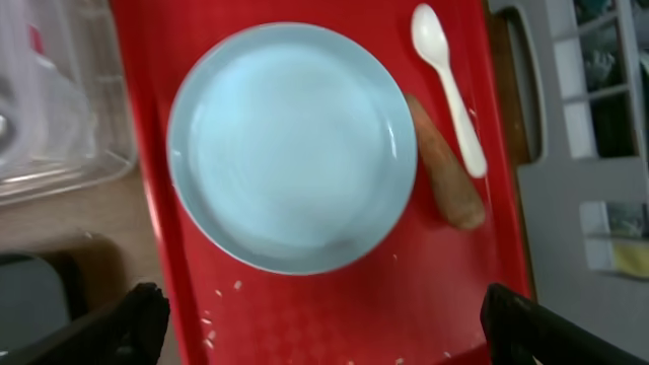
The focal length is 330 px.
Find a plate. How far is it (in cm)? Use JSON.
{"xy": [292, 147], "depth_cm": 26.0}
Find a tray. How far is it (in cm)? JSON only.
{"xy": [407, 314], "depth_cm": 28.7}
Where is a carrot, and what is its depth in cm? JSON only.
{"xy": [444, 166], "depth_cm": 27.2}
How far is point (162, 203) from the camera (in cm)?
22.9
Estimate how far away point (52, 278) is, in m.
0.22
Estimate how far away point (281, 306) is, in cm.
25.7
